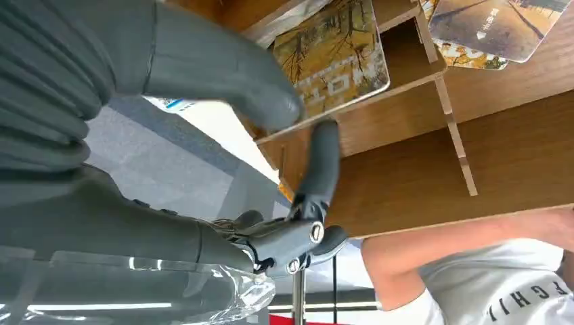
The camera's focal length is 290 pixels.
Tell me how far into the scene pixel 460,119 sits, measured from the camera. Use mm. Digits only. 181
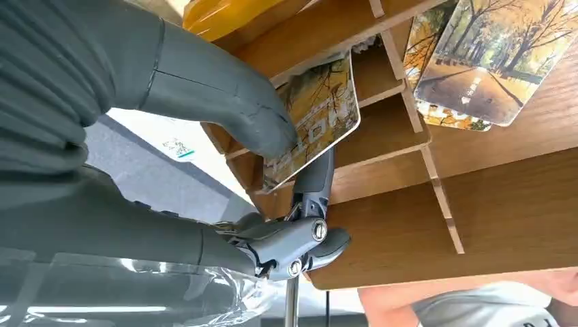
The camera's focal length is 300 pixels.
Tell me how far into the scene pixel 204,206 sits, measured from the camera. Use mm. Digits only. 2110
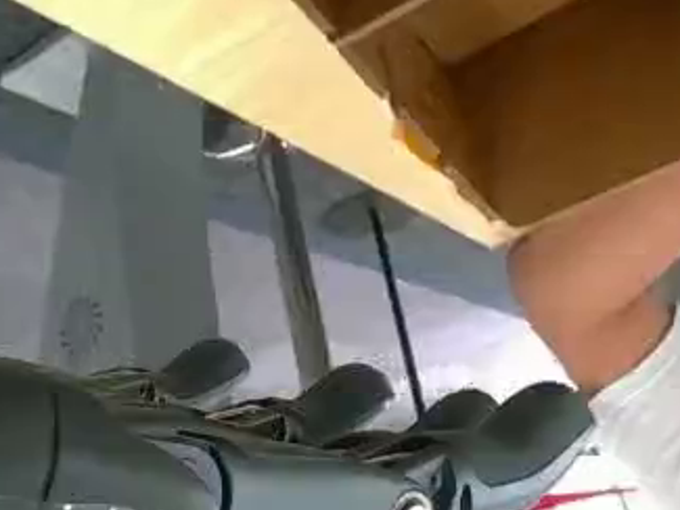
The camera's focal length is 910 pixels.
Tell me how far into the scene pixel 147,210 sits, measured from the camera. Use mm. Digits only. 1440
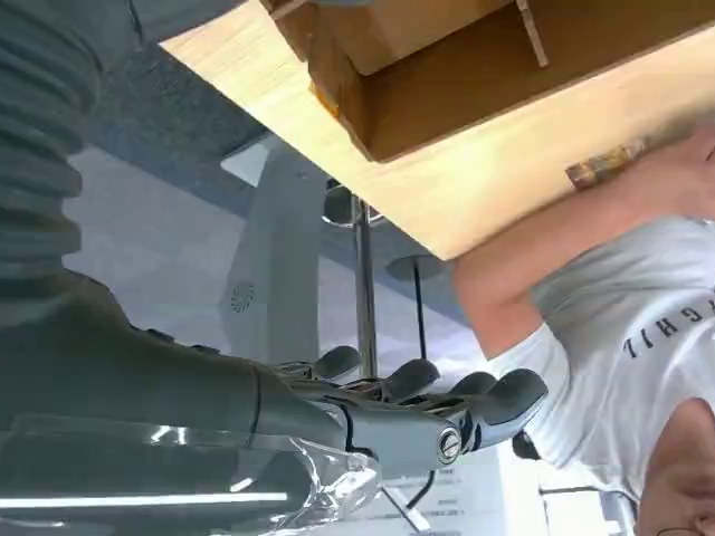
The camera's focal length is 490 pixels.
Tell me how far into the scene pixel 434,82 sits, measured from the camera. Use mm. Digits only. 248
